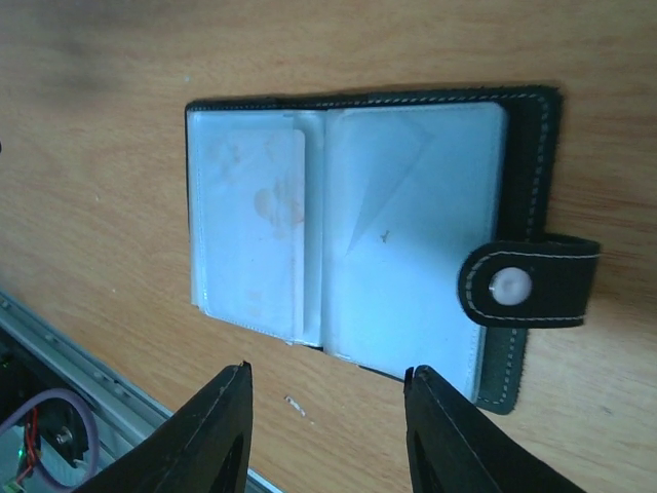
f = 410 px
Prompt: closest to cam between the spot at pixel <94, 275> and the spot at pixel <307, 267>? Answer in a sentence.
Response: Between the spot at pixel <94, 275> and the spot at pixel <307, 267>, the one closer to the camera is the spot at pixel <307, 267>.

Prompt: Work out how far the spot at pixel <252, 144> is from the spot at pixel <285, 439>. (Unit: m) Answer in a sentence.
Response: The spot at pixel <285, 439> lies at a distance from the spot at pixel <252, 144> of about 0.145m.

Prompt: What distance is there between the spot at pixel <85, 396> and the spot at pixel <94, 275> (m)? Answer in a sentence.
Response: In the real scene, the spot at pixel <85, 396> and the spot at pixel <94, 275> are separated by 0.116m, point to point.

